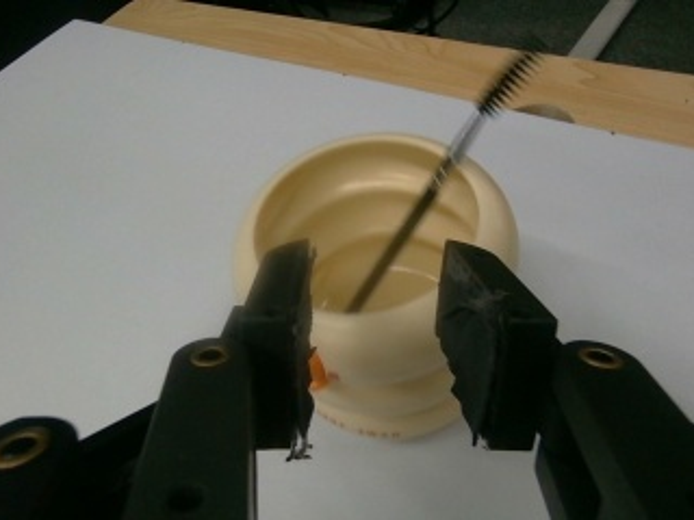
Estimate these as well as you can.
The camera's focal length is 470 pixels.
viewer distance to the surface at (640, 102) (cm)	33.5
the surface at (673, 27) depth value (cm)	130.0
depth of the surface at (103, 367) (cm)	26.3
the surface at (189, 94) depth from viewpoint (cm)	41.1
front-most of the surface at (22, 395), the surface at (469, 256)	surface at (469, 256)
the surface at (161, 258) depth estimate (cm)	30.3
